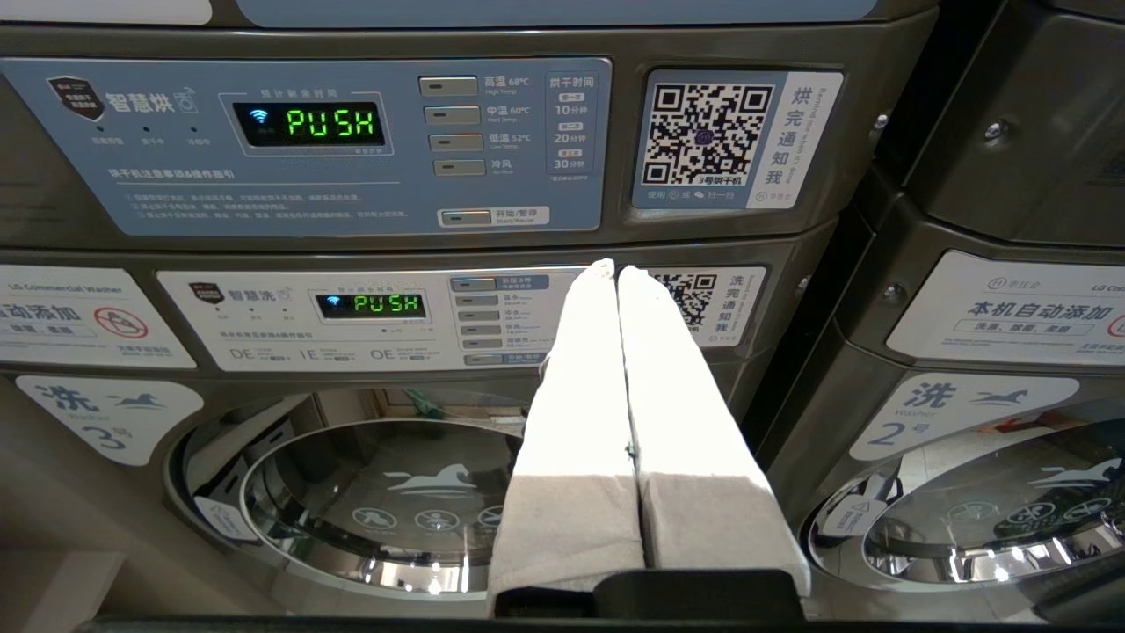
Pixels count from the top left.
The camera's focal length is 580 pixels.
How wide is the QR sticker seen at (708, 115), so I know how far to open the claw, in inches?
About 2.4 in.
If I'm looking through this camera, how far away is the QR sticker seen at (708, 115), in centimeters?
About 30.2 cm.
